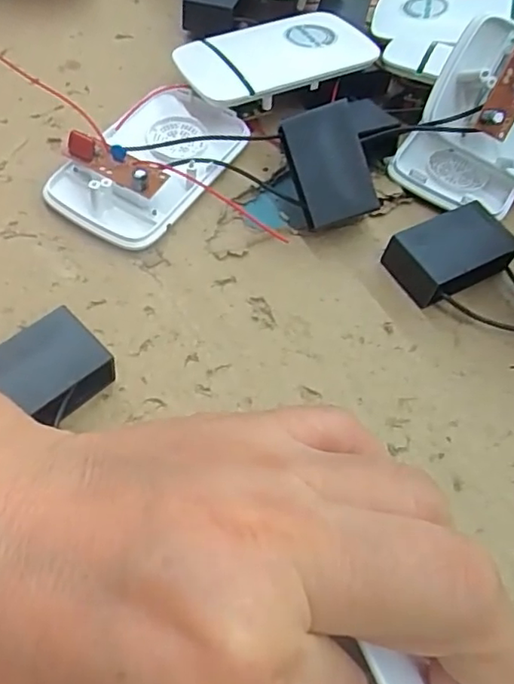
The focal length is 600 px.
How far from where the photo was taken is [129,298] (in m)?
0.237

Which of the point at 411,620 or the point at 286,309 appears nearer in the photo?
the point at 411,620

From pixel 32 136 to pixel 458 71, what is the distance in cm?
19.6

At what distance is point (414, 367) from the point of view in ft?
0.778

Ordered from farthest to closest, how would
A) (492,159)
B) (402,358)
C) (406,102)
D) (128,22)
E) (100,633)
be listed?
(128,22), (406,102), (492,159), (402,358), (100,633)

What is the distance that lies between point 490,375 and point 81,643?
18.4 cm

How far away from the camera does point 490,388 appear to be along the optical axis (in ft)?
0.771

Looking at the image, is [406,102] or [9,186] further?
[406,102]

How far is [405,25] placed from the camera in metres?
0.337

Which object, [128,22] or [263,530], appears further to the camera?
[128,22]

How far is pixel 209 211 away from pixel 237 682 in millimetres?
200

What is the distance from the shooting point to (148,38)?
32.4cm

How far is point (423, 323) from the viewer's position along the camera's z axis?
0.811 ft

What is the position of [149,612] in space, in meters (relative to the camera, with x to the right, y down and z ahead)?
(-0.018, 0.046, 0.104)

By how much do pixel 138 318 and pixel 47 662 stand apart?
5.64 inches

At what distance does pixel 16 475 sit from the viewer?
0.429 feet

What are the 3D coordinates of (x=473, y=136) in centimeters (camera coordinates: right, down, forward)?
(9.4, -9.0, 26.1)

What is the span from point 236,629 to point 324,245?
0.615 ft

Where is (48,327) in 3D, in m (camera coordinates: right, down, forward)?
(-0.073, -0.005, 0.207)

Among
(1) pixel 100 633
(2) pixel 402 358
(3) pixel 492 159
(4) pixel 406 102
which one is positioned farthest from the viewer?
(4) pixel 406 102

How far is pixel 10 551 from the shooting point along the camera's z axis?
117 millimetres

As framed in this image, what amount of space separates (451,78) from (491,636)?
0.728ft

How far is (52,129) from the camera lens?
0.924 feet
